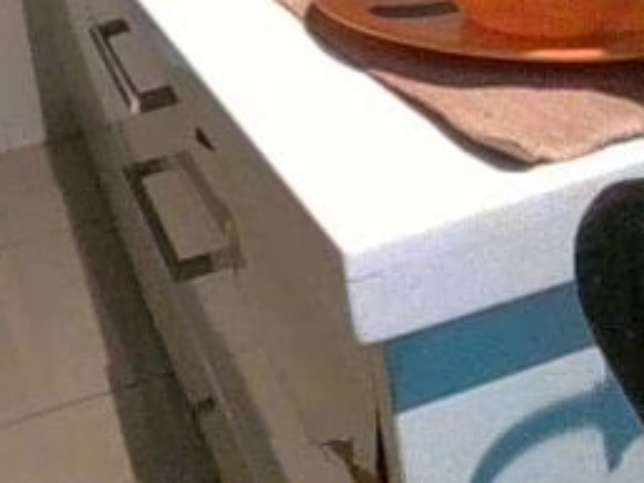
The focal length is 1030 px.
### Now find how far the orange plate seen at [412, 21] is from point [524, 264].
14 centimeters.

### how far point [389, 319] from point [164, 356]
116 centimeters.

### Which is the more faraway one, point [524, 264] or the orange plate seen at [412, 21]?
The orange plate seen at [412, 21].

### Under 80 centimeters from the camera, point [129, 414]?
No.

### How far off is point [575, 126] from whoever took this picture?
33 centimeters.

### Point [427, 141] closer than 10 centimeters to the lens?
No.

